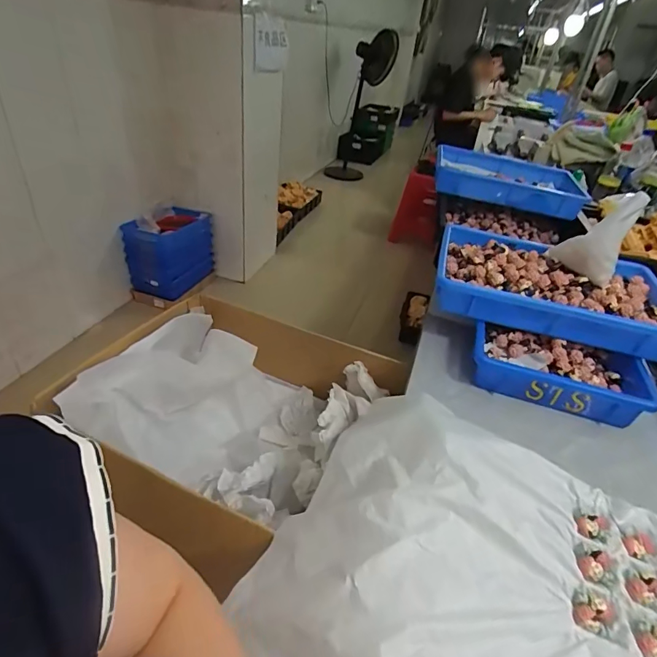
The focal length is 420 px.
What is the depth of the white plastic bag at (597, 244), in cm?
66.8
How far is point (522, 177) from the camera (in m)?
1.121
